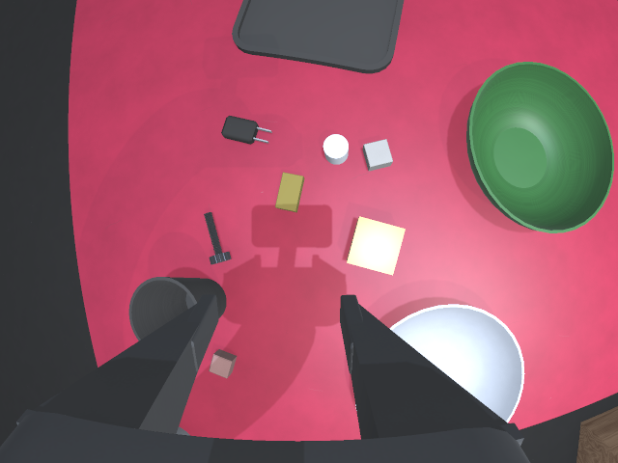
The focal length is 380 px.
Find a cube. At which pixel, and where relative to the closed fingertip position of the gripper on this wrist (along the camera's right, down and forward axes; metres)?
[222,364], offset (-0.085, 0.119, 0.253)

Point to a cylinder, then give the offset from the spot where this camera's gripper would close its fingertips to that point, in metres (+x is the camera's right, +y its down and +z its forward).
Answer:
(336, 149), offset (0.040, -0.115, 0.237)

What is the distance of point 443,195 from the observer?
15.78 inches

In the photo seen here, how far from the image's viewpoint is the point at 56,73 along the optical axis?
1.201 metres

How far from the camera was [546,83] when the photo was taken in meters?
0.344

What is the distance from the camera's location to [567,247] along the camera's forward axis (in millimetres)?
384

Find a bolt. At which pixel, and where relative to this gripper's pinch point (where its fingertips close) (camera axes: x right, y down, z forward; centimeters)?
[215,241], offset (-9.1, -1.9, 26.4)

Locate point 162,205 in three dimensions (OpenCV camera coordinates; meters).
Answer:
(-0.177, -0.031, 0.431)

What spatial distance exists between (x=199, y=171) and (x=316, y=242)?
0.529ft

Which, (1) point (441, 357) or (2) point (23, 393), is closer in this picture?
(1) point (441, 357)

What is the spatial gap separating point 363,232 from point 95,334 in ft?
1.227

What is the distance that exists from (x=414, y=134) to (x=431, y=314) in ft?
0.654

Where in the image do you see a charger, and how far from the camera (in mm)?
[241, 130], 406 mm

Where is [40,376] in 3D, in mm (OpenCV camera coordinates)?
(-1091, 591, 1176)

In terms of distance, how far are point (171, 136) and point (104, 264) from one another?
0.186 meters

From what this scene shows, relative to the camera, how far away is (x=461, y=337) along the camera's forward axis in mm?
386

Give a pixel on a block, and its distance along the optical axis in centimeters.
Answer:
[290, 192], 40.0 centimeters

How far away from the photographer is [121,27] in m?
0.446

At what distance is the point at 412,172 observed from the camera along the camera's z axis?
40.5 centimetres

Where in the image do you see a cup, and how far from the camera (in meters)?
(169, 301), 0.385 meters

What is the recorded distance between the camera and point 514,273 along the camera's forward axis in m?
0.390

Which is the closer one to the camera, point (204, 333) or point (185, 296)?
point (204, 333)
